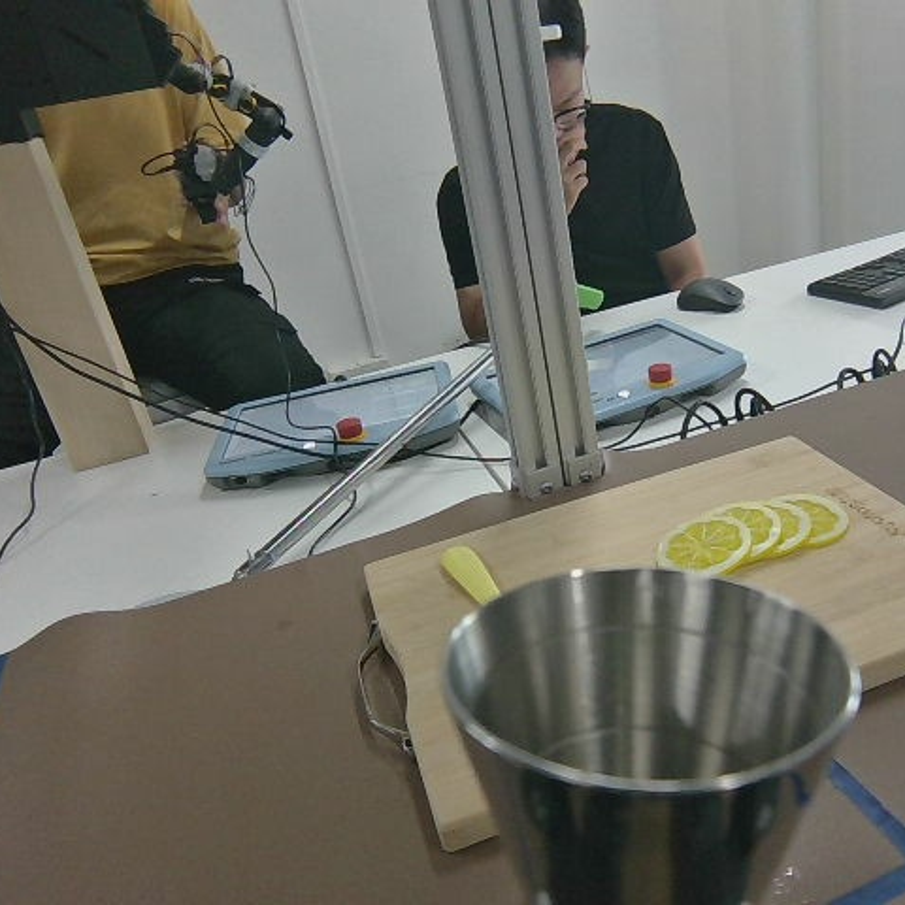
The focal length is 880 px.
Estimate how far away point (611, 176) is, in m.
1.593
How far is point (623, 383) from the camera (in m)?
1.047
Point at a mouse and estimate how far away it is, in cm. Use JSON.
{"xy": [707, 293], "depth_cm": 133.1}
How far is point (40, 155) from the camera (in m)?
1.011
